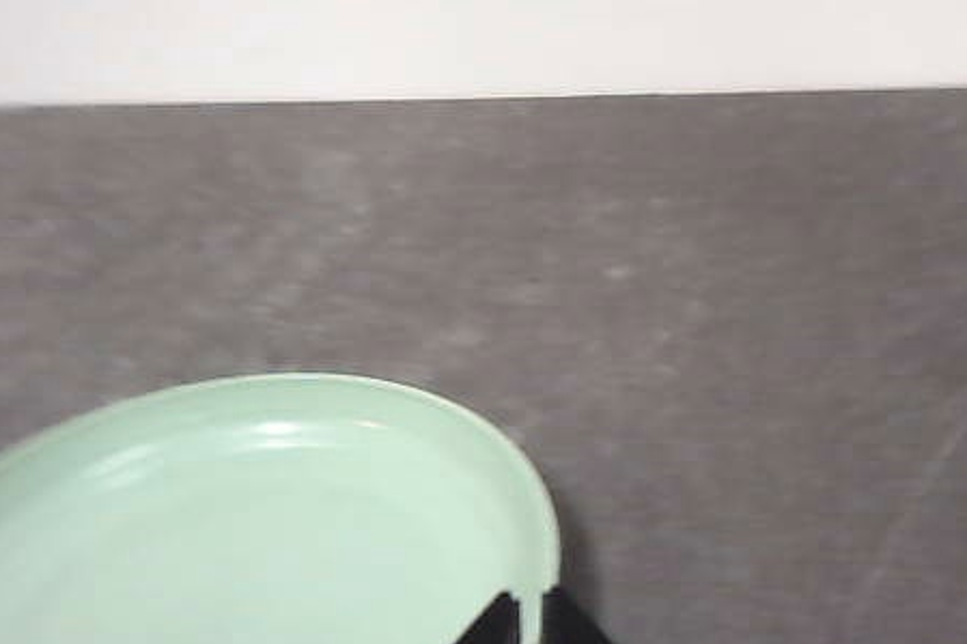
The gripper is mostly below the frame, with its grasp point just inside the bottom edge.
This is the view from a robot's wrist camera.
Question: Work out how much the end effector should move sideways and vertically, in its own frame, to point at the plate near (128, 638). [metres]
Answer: Aligning the claw with the plate near (128, 638) in the gripper's frame takes 0.116 m left and 0.098 m down.

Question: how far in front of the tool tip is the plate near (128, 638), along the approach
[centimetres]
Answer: Along the gripper's pointing direction, the plate near (128, 638) lies ahead of the fingertips by 13.4 cm.

